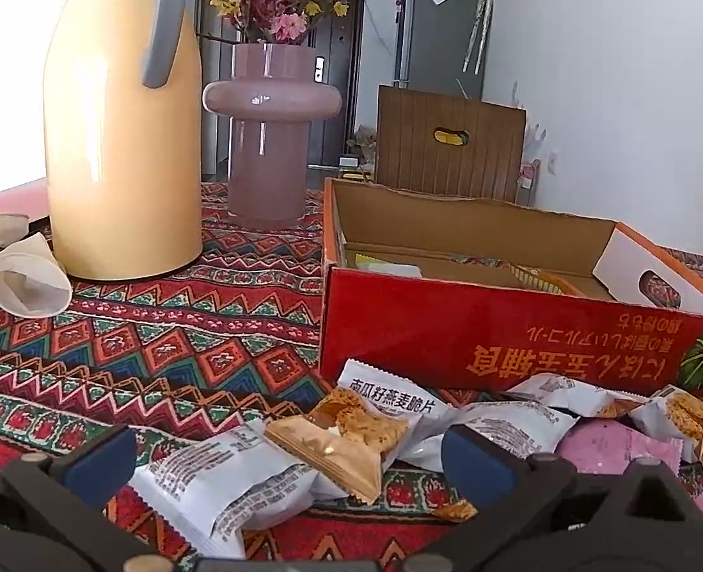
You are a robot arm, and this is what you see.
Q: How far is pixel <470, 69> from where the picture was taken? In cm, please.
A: 284 centimeters
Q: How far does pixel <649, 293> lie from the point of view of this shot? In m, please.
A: 0.40 meters
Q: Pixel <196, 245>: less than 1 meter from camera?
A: yes
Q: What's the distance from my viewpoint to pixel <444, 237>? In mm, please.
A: 472 millimeters
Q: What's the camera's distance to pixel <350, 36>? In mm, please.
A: 4288 millimeters
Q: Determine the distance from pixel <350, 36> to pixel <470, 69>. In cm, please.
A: 195 centimeters
